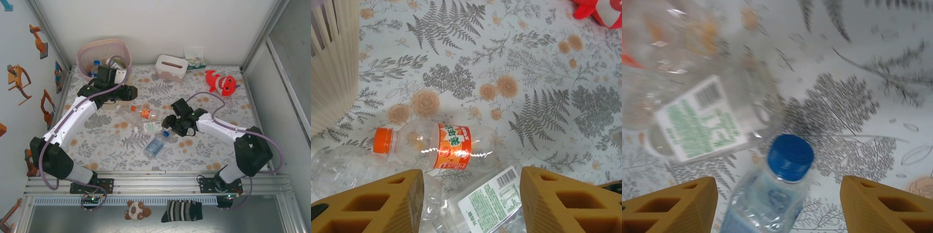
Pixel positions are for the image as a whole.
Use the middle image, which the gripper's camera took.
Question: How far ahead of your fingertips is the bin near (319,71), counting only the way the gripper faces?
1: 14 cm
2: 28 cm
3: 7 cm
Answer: 3

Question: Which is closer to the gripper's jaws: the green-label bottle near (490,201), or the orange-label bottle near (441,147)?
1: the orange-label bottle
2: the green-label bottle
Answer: 1

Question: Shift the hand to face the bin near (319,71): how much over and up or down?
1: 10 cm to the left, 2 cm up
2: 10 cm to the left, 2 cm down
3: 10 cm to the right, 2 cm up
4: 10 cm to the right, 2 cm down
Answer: 1

